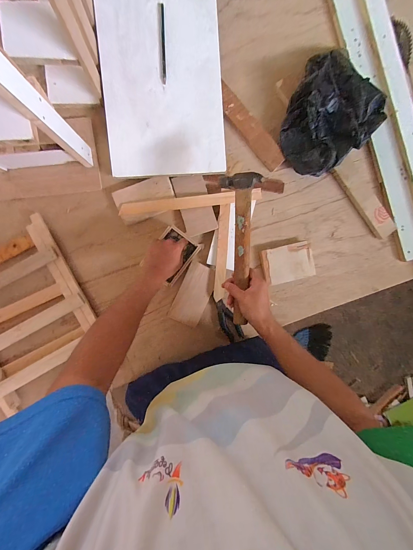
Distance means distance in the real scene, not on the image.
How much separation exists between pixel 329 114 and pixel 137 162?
0.477m

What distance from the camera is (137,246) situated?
62.0 cm

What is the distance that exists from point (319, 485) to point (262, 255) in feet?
1.629

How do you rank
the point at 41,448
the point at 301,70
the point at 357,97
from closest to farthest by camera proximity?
1. the point at 41,448
2. the point at 357,97
3. the point at 301,70

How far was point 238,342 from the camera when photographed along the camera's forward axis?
640 millimetres

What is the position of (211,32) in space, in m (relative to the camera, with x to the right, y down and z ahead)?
(0.011, -0.573, 0.562)

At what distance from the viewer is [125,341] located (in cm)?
40.6

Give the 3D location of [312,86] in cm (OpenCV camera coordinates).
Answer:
(25.1, -44.5, 56.2)

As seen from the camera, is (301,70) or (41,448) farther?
(301,70)

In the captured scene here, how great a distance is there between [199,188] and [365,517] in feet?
1.996

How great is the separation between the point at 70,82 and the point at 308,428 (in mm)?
859

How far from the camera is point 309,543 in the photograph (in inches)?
6.33

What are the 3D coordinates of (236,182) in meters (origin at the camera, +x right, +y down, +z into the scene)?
(0.061, -0.187, 0.481)

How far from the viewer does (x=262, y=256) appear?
2.089 feet

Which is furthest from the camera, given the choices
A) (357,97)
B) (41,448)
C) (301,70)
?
(301,70)

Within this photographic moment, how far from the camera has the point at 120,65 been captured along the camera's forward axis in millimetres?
562

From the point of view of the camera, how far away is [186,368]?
64.2cm

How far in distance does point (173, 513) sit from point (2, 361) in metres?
0.624

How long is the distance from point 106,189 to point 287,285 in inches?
21.63

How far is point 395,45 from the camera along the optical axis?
0.613 metres

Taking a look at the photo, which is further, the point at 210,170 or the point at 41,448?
the point at 210,170

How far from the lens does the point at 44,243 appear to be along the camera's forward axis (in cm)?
58.6

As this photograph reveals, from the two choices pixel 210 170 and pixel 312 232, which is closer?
pixel 210 170
